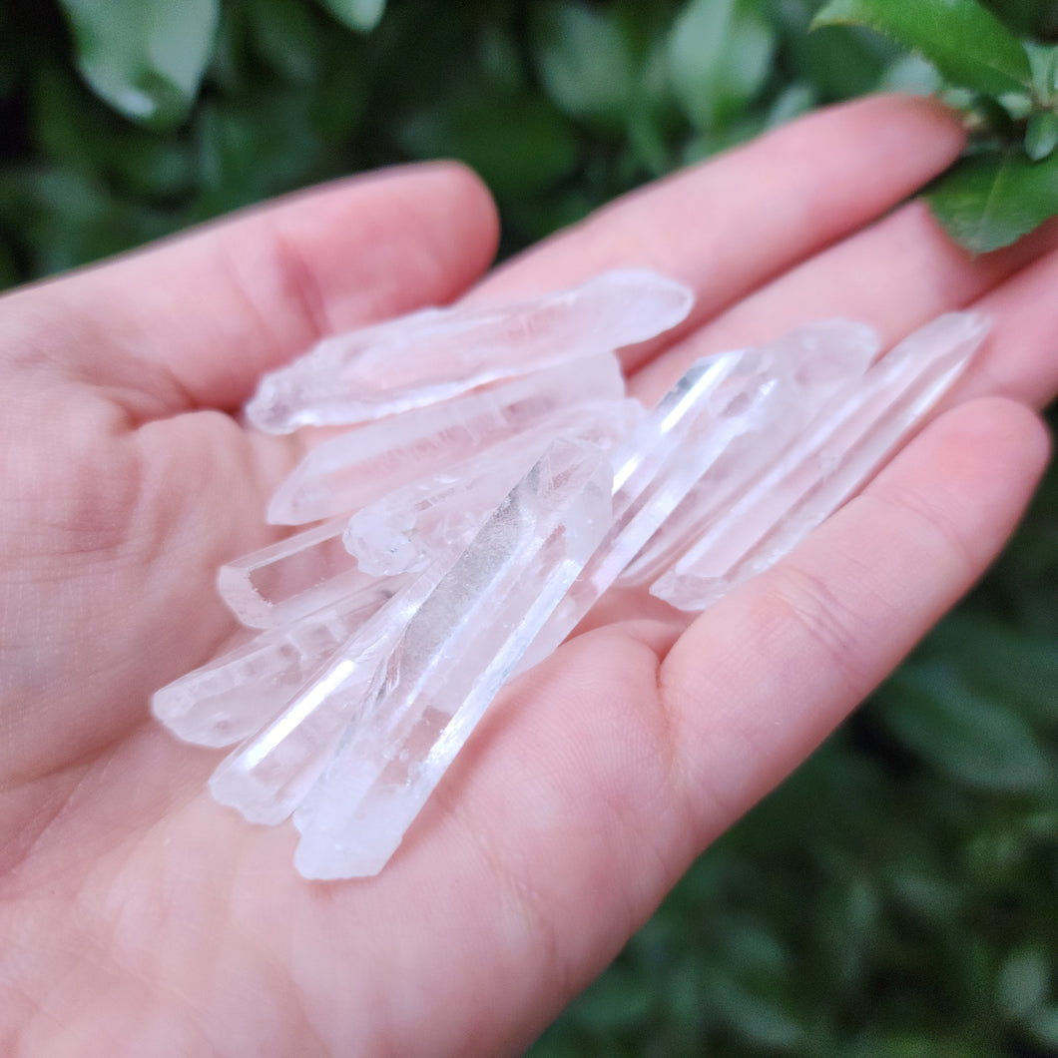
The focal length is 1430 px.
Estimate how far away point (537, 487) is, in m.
0.120
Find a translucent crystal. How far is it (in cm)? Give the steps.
Position in the image: (462, 351)
Edges: (247, 405), (691, 294)
Span in the image = sqrt((691 - 247)^2 + (405 - 294)^2) = 458 px
True span ≈ 4.5 cm
Depth = focal length * true span / span in the image = 1430 * 4.5 / 458 = 14.1 cm
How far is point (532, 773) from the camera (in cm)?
11.3
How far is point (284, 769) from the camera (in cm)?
11.8
